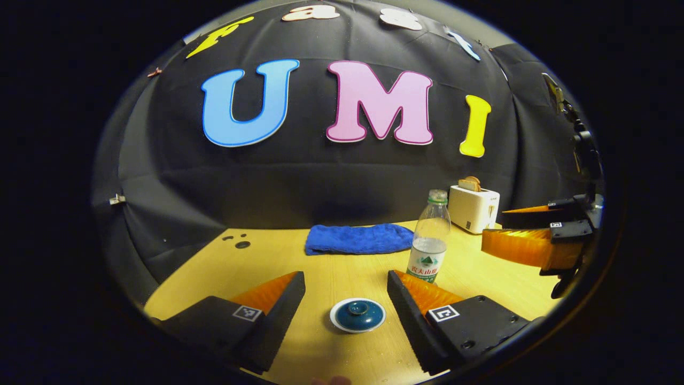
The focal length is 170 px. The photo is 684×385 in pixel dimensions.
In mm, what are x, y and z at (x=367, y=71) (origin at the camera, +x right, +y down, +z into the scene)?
(63, -415, 379)

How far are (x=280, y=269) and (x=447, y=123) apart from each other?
0.707 meters

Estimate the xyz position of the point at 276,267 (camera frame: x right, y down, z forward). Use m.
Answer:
(-0.173, 0.201, 0.374)

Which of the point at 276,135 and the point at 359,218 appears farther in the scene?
the point at 359,218

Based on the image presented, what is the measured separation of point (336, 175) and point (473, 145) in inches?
21.18

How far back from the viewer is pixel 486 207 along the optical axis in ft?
1.389

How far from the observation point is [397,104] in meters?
0.429

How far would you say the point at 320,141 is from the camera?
453 mm

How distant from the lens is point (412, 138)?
1.564ft

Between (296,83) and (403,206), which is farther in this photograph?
(403,206)

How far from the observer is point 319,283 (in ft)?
1.054

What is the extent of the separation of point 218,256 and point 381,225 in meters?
0.550

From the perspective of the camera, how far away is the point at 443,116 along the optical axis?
457 millimetres

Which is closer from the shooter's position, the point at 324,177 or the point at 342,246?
the point at 342,246

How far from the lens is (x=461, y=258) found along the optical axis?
0.355 meters

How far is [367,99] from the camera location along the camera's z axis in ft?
1.360

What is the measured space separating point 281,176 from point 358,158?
233mm

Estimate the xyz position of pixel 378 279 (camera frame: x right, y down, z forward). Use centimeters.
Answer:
(6.9, 20.4, 32.7)

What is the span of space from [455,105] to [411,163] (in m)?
0.317

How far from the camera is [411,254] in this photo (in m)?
0.252

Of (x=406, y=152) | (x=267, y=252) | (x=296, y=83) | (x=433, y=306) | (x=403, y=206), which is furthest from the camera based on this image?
(x=403, y=206)

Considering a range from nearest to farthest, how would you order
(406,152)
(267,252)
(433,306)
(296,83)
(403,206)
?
(433,306) < (296,83) < (267,252) < (406,152) < (403,206)

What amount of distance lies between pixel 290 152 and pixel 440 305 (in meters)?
0.485
